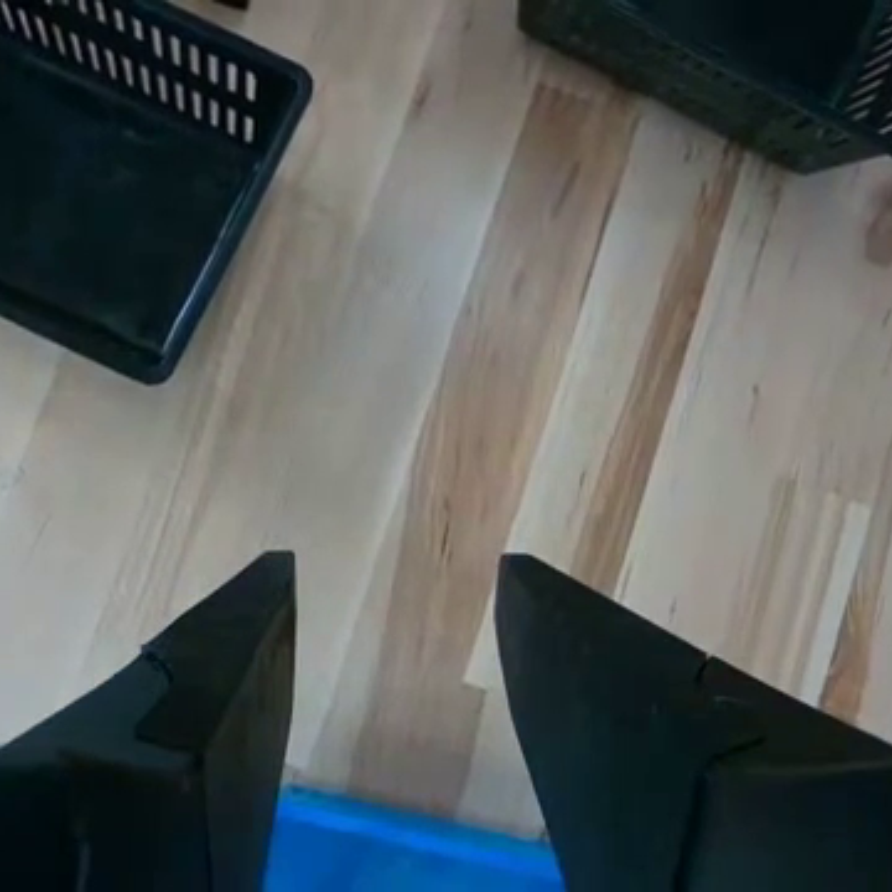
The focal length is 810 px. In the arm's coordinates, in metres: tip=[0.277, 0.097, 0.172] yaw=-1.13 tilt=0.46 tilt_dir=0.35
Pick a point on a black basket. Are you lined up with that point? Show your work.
Black basket: pixel (26, 144)
Spot straight below the gripper: (343, 562)
Error right in the image ≈ -0.122 m
Error up in the image ≈ 0.157 m
Image right, in the arm's axes = (cos(yaw), sin(yaw)) = (cos(-1.13), sin(-1.13)) = (0.427, -0.904)
Image up, in the arm's axes = (-sin(yaw), cos(yaw)) = (0.904, 0.427)
Move = error right · image right + error up · image up = -0.122 · (0.427, -0.904) + 0.157 · (0.904, 0.427) = (0.090, 0.177) m
Goal = tip + move = (0.277, 0.097) + (0.090, 0.177) = (0.367, 0.274) m
Distance to move = √(0.090² + 0.177²) = 0.199 m
Lined up (within 0.02 m)? 0.199 ≥ 0.02, so no
